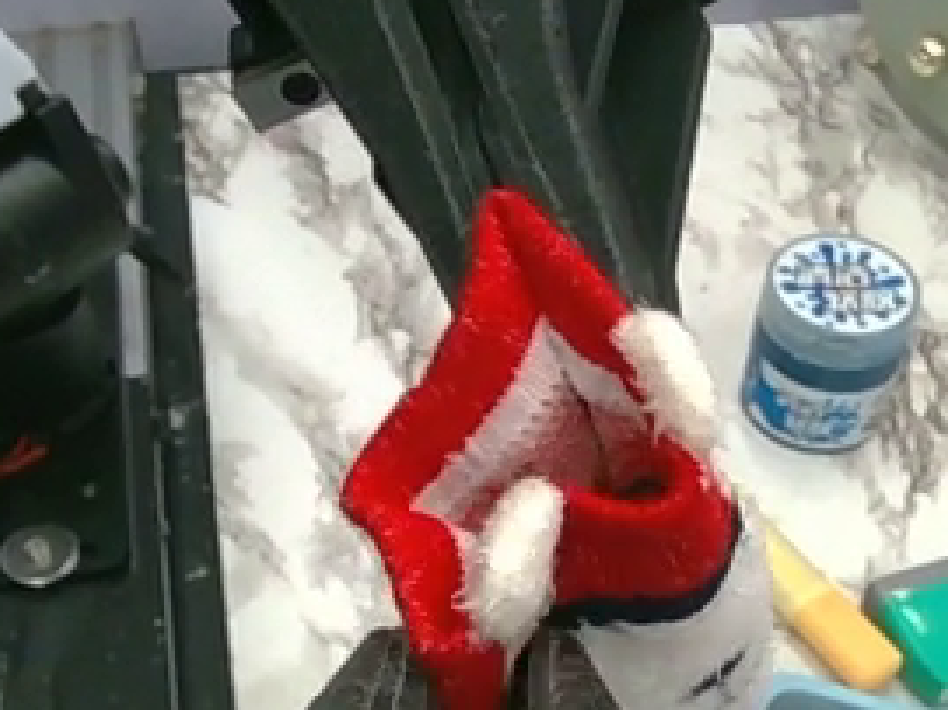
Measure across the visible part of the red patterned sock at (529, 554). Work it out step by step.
Physical size ≈ 3.6 cm
Edge pixels: (399, 604), (723, 481)
Apparent size = sqrt((723 - 399)^2 + (604 - 481)^2) = 347 px
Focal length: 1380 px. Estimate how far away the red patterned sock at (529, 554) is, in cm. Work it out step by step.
Depth = focal length * physical size / apparent size = 1380 * 3.6 / 347 = 14.3 cm
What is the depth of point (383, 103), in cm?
15.0
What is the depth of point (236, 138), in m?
0.73
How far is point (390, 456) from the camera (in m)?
0.14
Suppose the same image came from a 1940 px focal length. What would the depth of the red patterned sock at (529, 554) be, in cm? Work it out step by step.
Depth = focal length * physical size / apparent size = 1940 * 3.6 / 347 = 20.1 cm
